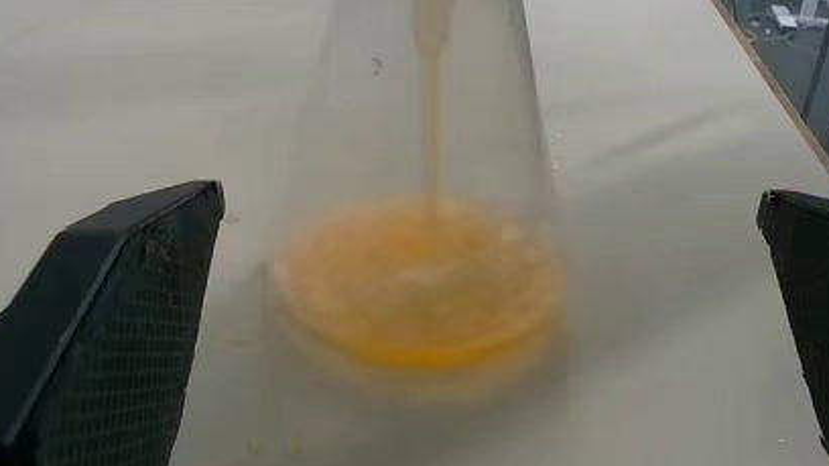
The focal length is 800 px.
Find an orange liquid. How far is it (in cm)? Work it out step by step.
Location: (417, 283)
Edge pixels: (279, 283), (561, 283)
Apparent size = 561 − 279 = 282 px
Physical size ≈ 8.4 cm
Depth = focal length × physical size / apparent size = 800 × 8.4 / 282 = 23.8 cm
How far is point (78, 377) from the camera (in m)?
0.063
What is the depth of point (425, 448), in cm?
19.1
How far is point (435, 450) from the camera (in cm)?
19.1
